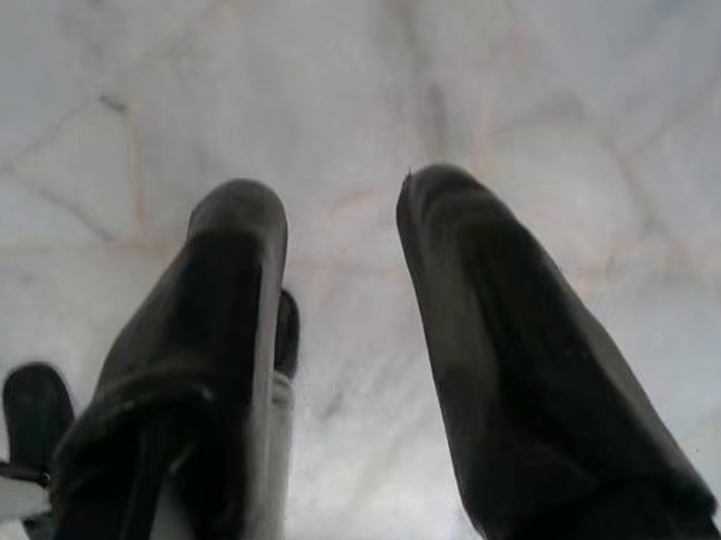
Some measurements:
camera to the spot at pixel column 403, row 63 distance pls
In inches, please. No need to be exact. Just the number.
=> 25
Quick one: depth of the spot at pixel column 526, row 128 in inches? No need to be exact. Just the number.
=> 25
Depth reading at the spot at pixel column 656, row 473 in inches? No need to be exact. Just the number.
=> 3
